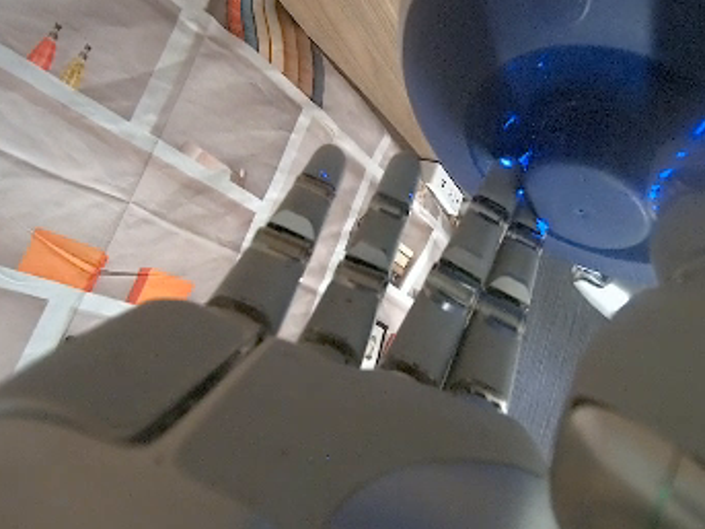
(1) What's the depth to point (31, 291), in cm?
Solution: Roughly 48.7 centimetres from the viewpoint.
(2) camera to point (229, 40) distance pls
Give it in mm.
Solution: Estimated at 581 millimetres.
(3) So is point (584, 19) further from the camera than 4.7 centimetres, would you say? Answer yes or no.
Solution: yes
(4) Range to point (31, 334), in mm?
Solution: Roughly 493 millimetres from the viewpoint.
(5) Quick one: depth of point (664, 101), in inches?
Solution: Point (664, 101) sits about 4.0 inches away.
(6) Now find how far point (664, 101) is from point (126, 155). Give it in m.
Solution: Just about 0.521 metres.
